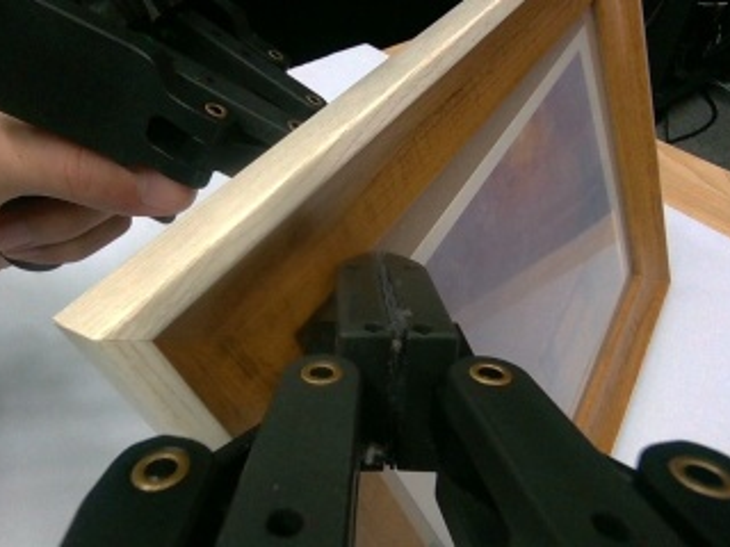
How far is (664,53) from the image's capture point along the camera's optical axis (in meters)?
1.37

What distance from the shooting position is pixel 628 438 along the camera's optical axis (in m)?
0.24

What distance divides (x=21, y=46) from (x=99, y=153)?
0.091 feet

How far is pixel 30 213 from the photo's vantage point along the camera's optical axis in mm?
151

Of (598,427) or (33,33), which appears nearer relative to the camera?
(33,33)

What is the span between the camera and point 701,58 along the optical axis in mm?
1534

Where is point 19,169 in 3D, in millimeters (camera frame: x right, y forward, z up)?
(-90, 121, 27)

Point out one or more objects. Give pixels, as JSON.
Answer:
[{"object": "glass", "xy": [541, 240]}]

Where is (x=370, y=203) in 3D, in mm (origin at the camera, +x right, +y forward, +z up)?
(1, 114, 16)

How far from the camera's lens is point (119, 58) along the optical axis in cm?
10.3

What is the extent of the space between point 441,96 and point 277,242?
2.53 inches

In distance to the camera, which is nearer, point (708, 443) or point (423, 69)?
point (423, 69)

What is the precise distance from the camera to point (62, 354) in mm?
285

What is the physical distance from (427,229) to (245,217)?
0.07 meters

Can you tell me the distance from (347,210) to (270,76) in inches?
2.48

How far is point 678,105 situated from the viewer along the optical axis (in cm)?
161.8

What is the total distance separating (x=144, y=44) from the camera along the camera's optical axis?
0.349 ft

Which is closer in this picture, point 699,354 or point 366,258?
point 366,258
